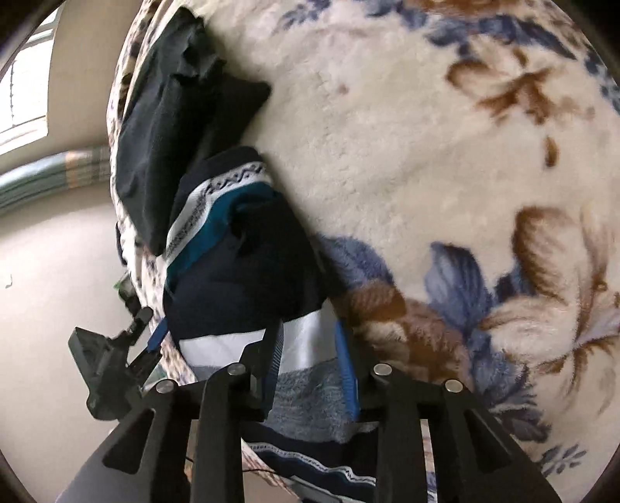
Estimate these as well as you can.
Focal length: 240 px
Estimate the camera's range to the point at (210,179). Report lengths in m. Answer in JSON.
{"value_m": 0.145}
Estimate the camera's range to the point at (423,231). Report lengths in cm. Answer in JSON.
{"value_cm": 10.2}
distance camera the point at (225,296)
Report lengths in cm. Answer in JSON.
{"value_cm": 13.8}
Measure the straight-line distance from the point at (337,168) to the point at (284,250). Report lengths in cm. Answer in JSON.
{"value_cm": 5.6}
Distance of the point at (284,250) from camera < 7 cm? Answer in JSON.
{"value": false}
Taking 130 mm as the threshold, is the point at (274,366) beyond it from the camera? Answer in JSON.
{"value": false}
